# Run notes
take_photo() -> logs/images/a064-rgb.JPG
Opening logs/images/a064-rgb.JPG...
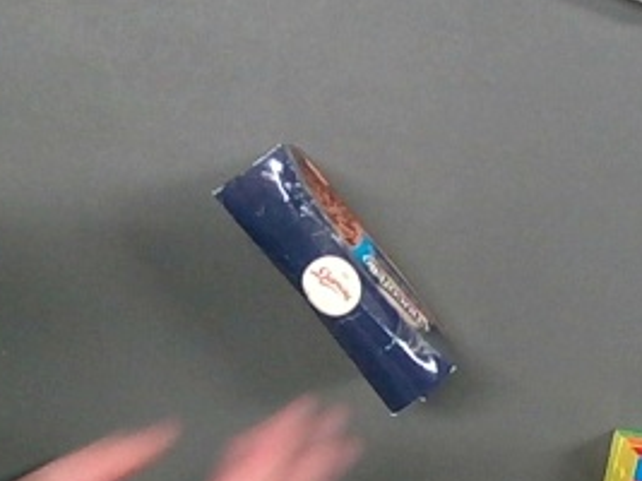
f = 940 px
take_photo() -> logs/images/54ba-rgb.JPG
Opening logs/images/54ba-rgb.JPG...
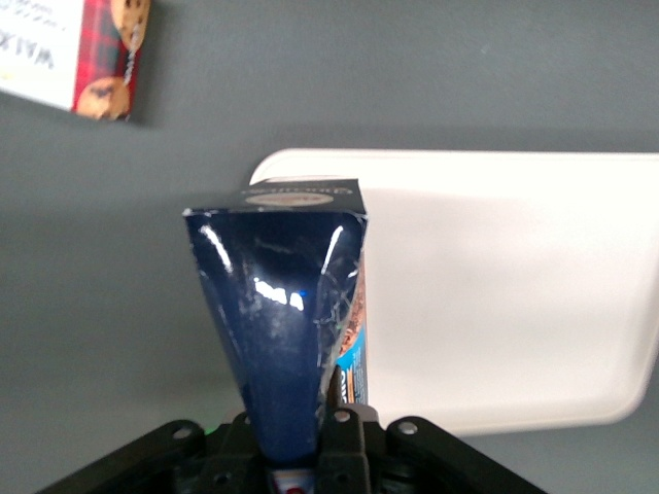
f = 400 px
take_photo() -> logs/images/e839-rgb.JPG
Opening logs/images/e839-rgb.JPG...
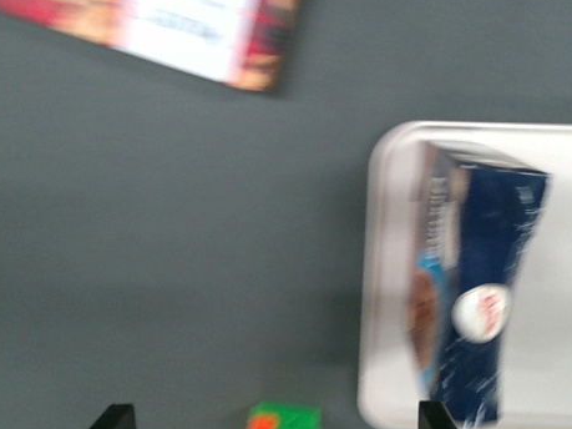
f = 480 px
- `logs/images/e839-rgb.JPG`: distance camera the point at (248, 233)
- 13.4 in
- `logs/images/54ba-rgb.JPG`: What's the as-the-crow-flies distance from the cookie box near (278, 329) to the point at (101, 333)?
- 10.2 in
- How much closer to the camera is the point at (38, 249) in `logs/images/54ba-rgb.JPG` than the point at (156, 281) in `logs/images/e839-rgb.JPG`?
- 3.6 in
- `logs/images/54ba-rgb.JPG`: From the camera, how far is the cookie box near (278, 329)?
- 3.3 in
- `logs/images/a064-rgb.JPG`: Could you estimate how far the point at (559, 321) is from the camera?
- 22.8 in
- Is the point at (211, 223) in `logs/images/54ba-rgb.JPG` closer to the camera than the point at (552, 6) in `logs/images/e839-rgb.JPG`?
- yes
